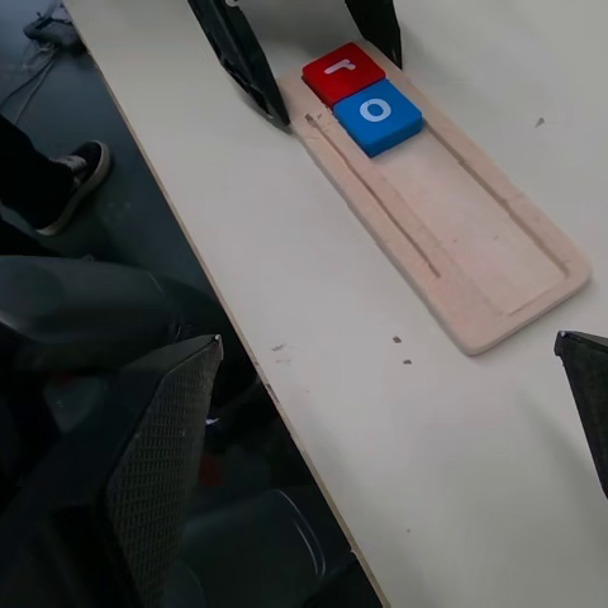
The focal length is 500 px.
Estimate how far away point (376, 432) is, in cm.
18.3
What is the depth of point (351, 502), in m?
0.173
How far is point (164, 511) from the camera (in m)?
0.072
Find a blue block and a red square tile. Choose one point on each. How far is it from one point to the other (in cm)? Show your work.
Blue block: at (379, 117), depth ≈ 23.4 cm
Red square tile: at (345, 70), depth ≈ 25.2 cm
Difference in the image plane ≈ 3.5 cm
Depth difference = 25.2 - 23.4 = 1.8 cm
Total distance = √(difference in the image plane² + depth difference²) = √(3.5² + 1.8²) = 3.9 cm
